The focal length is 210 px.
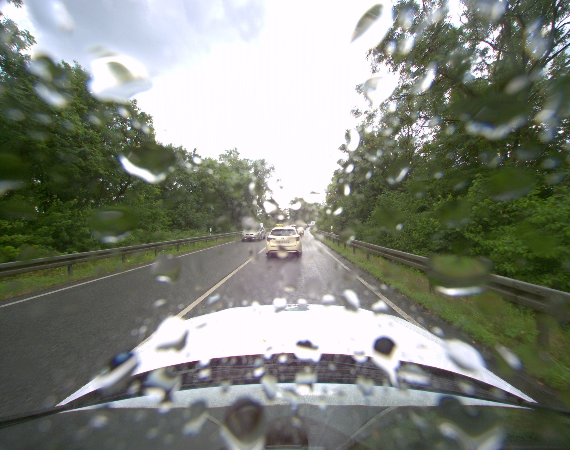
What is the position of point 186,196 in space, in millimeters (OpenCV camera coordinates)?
(-10050, -2650, 20861)

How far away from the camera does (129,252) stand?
29.0ft

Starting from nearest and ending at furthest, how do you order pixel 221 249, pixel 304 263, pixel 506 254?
pixel 506 254, pixel 304 263, pixel 221 249

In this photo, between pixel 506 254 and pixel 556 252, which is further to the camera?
pixel 506 254

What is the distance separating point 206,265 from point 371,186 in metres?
15.9

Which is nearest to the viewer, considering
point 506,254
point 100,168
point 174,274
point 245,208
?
point 506,254

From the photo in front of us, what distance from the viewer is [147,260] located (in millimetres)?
9458

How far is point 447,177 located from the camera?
402 inches

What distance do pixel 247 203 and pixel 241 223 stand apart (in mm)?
4149

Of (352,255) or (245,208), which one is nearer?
(352,255)

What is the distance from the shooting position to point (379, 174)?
18701 mm

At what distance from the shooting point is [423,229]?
799 cm

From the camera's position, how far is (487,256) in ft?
15.2

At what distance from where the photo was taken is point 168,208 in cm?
2242

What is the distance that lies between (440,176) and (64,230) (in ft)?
57.0

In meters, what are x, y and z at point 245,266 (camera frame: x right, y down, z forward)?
(-1.64, 1.58, 8.02)

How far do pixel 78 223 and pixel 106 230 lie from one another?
1877mm

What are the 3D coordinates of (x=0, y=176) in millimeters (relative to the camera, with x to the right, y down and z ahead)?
(-10804, -1762, 7976)

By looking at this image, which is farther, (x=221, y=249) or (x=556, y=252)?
(x=221, y=249)

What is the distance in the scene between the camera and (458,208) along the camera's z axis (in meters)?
6.64

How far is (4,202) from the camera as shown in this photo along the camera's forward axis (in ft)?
25.3

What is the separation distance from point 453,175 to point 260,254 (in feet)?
34.0

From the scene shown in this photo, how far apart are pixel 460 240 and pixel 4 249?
48.0 feet
